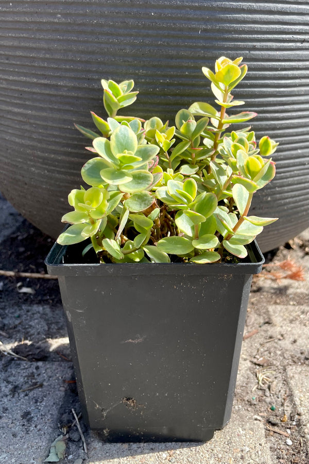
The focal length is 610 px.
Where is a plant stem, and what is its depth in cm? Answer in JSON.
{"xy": [241, 217], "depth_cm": 33.6}
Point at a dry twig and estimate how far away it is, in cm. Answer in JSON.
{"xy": [80, 431], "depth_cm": 39.5}
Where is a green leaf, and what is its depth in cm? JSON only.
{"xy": [175, 245], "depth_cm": 33.9}
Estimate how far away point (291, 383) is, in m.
0.440
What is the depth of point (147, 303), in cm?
34.8
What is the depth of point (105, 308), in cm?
34.9
